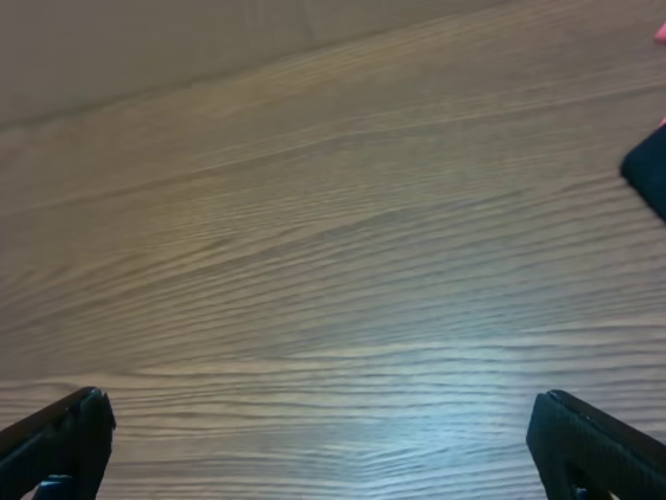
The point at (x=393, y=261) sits 0.373 metres from the camera.
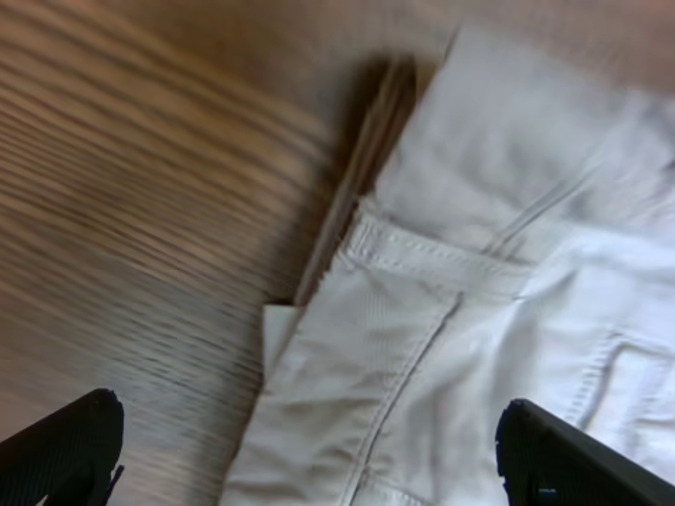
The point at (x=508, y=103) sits 0.150 metres from the camera.
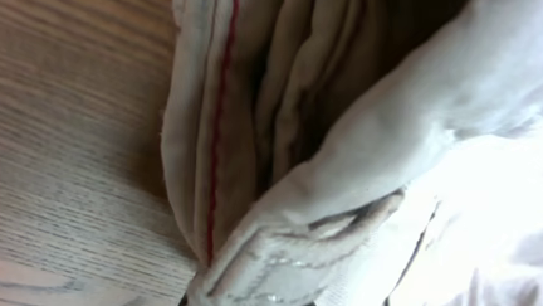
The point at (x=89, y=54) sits 0.186 metres from the camera.
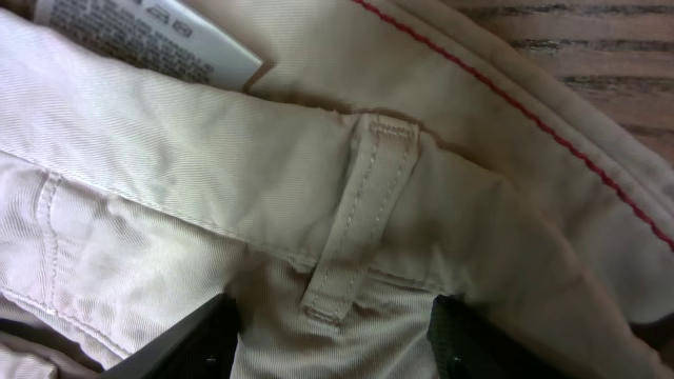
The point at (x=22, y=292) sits 0.116 metres from the camera.
